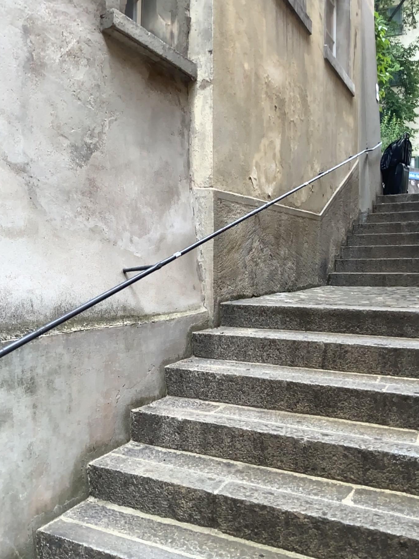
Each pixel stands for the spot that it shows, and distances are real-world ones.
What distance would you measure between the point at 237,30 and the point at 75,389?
2.85 metres

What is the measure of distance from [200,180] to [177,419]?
5.30 ft

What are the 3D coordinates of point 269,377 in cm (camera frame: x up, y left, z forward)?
(-50, -31, 251)

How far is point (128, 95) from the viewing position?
280 cm

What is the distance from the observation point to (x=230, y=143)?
351cm

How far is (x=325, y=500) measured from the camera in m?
1.84

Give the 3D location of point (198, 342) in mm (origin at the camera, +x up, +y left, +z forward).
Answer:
(-386, 70, 3005)

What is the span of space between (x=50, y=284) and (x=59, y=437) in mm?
659

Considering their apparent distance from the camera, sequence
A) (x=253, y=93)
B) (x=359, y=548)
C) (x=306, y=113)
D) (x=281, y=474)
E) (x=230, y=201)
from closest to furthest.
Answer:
(x=359, y=548) → (x=281, y=474) → (x=230, y=201) → (x=253, y=93) → (x=306, y=113)

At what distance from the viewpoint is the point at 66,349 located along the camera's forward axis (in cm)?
216

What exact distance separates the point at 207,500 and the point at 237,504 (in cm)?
13

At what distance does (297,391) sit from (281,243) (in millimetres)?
2000

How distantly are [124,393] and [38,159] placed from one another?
3.91 ft

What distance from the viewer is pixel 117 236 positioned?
2.61 metres

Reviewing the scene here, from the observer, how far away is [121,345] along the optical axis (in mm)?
2477

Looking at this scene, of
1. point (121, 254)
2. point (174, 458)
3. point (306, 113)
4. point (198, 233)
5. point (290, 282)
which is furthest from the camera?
point (306, 113)

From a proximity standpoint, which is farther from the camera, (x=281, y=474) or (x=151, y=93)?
(x=151, y=93)

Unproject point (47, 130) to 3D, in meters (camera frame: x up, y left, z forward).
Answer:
(0.69, 0.75, 2.27)

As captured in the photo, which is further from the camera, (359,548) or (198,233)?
(198,233)

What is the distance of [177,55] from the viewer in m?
3.17

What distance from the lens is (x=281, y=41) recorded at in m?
4.36

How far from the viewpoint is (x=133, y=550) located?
5.95ft

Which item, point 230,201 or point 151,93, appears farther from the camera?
point 230,201
